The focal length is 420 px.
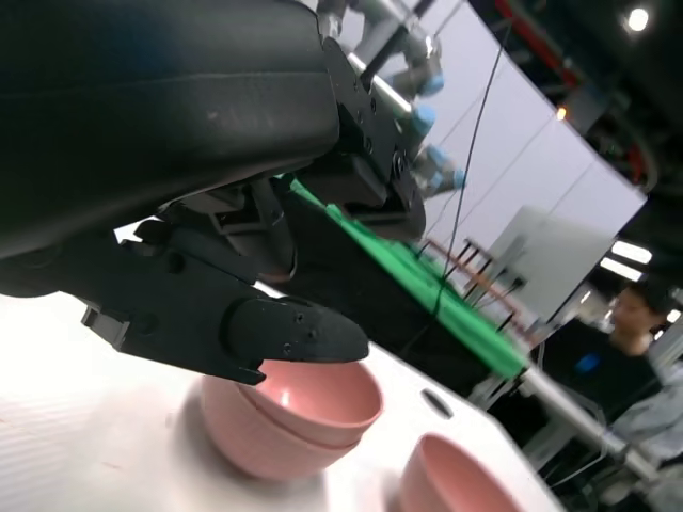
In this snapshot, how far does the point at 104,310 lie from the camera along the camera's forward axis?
8.1 cm

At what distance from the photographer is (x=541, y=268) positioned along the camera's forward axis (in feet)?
5.649

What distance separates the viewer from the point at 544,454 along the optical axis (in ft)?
5.022

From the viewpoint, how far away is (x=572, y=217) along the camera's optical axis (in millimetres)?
2736

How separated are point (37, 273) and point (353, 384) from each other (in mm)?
277

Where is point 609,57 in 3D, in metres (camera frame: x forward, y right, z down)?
(2.742, 1.719, -1.306)

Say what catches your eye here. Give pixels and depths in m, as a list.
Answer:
- person [638,333]: 1.610 m

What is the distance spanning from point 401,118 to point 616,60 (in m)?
2.164

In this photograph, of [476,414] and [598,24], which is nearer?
[476,414]

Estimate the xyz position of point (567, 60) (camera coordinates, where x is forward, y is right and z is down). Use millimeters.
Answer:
(2746, 1440, -1285)

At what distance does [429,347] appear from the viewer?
1.135 m

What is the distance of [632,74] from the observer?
268.4 cm

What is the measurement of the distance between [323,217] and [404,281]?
25.9 centimetres

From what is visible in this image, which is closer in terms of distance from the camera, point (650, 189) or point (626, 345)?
point (626, 345)

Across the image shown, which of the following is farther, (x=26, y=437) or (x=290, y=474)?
(x=290, y=474)

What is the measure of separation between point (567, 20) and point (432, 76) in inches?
58.63

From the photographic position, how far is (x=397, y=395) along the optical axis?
0.592 metres

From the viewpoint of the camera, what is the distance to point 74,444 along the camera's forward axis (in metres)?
0.213
